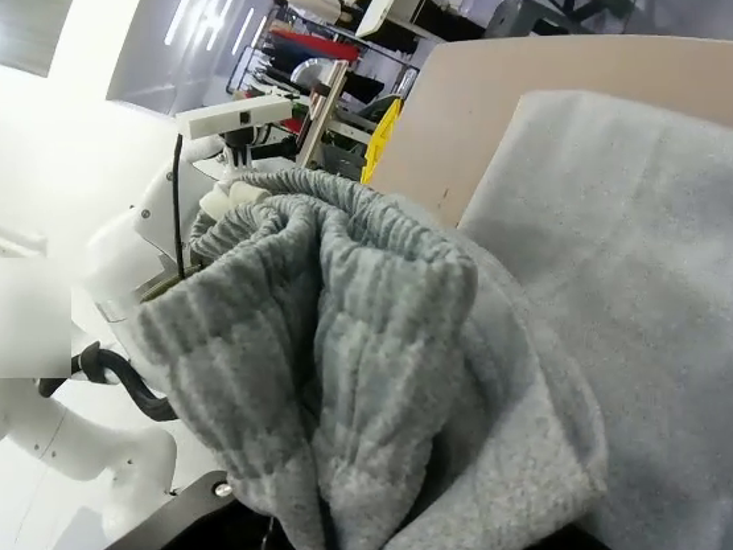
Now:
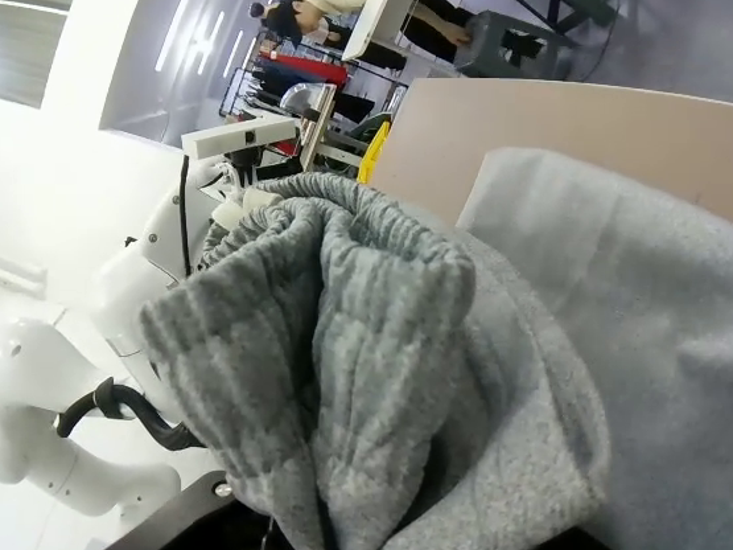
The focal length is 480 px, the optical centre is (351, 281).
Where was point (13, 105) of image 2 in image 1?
[20, 73]
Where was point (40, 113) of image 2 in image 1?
[47, 81]
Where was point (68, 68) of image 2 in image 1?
[77, 37]
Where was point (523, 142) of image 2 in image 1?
[556, 89]
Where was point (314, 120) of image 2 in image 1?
[325, 95]
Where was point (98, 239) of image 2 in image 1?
[99, 210]
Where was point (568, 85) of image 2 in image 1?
[600, 38]
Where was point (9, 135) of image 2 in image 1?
[15, 103]
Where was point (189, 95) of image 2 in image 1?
[197, 71]
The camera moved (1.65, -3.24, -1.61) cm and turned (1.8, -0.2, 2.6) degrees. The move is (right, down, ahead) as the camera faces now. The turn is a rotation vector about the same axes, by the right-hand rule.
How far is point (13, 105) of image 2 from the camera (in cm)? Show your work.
Same point in image 1: (20, 73)
Lens distortion: too large to triangulate
Depth ≈ 330.2 cm
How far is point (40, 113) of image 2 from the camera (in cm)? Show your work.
Same point in image 1: (47, 81)
Lens distortion: too large to triangulate
Depth ≈ 338.9 cm
